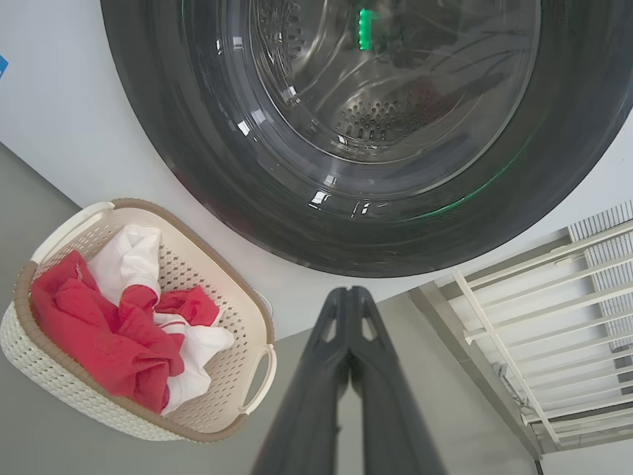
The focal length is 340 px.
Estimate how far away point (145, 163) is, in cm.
40.8
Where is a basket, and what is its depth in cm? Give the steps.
Position in the image: (208, 417)
Opposite edges: (81, 412), (210, 247)
Size in pixels = √((210 - 81)² + (412 - 247)²) = 209 px
Real size ≈ 23.5 cm
Depth = focal length · real size / size in pixels = 340 · 23.5 / 209 = 38.2 cm
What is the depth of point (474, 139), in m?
0.369
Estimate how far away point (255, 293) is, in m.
0.511
